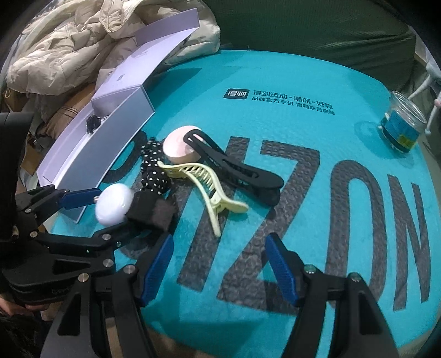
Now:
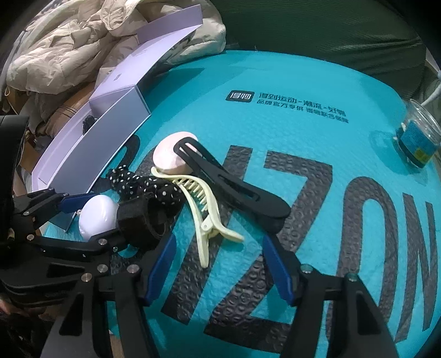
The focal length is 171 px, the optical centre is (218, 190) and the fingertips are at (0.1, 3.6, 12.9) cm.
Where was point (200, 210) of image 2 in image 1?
[206, 191]
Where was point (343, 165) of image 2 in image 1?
[329, 150]
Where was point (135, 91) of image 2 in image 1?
[141, 90]
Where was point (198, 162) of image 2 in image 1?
[205, 149]
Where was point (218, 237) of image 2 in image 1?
[225, 211]
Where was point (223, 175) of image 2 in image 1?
[227, 159]
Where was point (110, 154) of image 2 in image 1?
[119, 149]
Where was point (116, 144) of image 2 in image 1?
[124, 139]
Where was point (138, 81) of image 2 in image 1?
[143, 81]
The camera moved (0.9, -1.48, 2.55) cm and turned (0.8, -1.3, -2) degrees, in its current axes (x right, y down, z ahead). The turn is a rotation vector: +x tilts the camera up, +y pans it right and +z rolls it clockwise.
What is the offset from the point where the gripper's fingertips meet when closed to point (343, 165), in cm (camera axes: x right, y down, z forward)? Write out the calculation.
Same point in image 1: (329, 150)
Lens distortion: too large to triangulate
Depth ~ 14.4 cm
Right of the camera ~ 13.2 cm
Down from the camera ~ -2.7 cm
From the fingertips = (right, down, depth) - fingertips = (13.2, -2.7, 14.4) - (0.1, 3.6, 12.9) = (13.1, -6.3, 1.5) cm
Between the fingers? no
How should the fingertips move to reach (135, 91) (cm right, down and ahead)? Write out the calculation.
Same point in image 1: (141, 90)
Lens distortion: too large to triangulate
Depth ~ 19.8 cm
Right of the camera ~ -12.3 cm
Down from the camera ~ -14.7 cm
From the fingertips = (right, down, depth) - fingertips = (-12.3, -14.7, 19.8) - (0.1, 3.6, 12.9) = (-12.4, -18.3, 6.9) cm
Between the fingers? no
